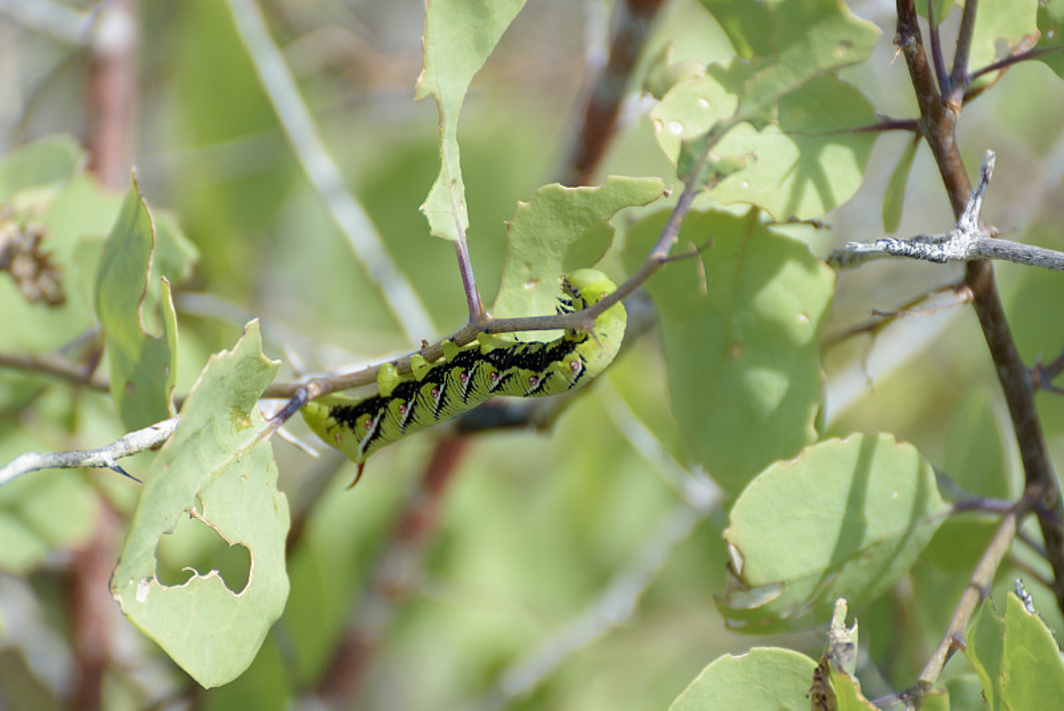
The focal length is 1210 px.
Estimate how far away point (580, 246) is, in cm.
24.9
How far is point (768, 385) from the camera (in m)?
0.273
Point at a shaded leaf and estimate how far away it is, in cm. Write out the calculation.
Location: (224, 505)
Edge pixels: (194, 678), (253, 321)
Size in the image = √((253 − 194)² + (678 − 321)²) = 362 px
Real size ≈ 6.6 cm
Distance = focal length × real size / size in the image = 1210 × 6.6 / 362 = 22.1 cm
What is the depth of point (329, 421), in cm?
28.0
